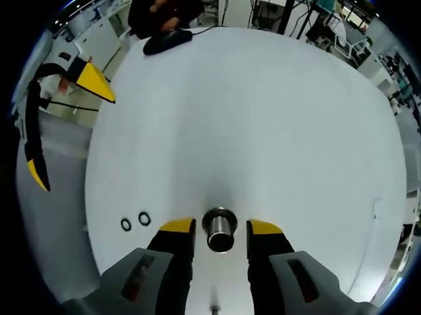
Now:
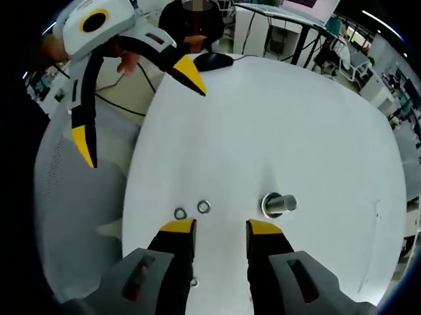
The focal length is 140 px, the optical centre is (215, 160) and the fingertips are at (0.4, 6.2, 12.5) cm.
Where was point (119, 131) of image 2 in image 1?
[70, 142]
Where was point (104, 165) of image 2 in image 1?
[62, 177]
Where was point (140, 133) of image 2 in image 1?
[92, 137]
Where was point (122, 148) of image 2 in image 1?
[75, 158]
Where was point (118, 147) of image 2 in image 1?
[71, 158]
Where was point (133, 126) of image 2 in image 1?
[84, 133]
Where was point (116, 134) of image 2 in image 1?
[67, 145]
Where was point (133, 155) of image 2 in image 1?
[88, 162]
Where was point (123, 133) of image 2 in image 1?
[74, 143]
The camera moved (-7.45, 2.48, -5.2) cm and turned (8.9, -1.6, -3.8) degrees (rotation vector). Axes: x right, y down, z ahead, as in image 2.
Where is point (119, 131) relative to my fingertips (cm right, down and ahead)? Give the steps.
Same point in image 1: (70, 142)
Lens distortion: too large to triangulate
Depth ≈ 20.3 cm
Right of the camera ≈ -17.2 cm
Down from the camera ≈ -5.2 cm
Offset = (right, down, depth) - fingertips = (-17.2, -5.2, 20.3) - (0.4, 6.2, 12.5) = (-17.6, -11.4, 7.8) cm
Would closing now pinch that exact spot? no
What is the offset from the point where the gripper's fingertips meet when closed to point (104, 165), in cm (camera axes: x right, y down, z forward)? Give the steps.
Same point in image 1: (62, 177)
Lens distortion: too large to triangulate
Depth ≈ 17.7 cm
Right of the camera ≈ -18.2 cm
Down from the camera ≈ 0.9 cm
Offset = (right, down, depth) - fingertips = (-18.2, 0.9, 17.7) - (0.4, 6.2, 12.5) = (-18.6, -5.3, 5.2) cm
Would closing now pinch that exact spot? no
